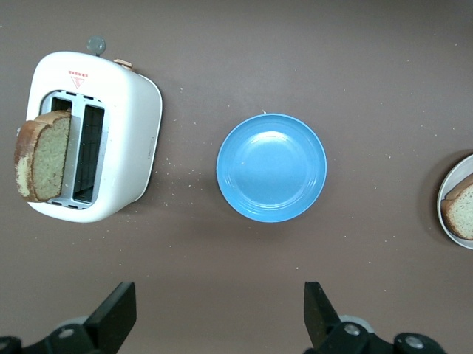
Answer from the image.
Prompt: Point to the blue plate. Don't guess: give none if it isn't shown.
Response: (271, 167)

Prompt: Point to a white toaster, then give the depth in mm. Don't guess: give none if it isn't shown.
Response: (133, 148), 402 millimeters

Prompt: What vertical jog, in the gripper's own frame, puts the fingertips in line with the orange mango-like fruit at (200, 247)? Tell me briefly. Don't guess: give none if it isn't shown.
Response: none

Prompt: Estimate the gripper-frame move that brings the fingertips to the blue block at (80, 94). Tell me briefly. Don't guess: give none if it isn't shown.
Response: none

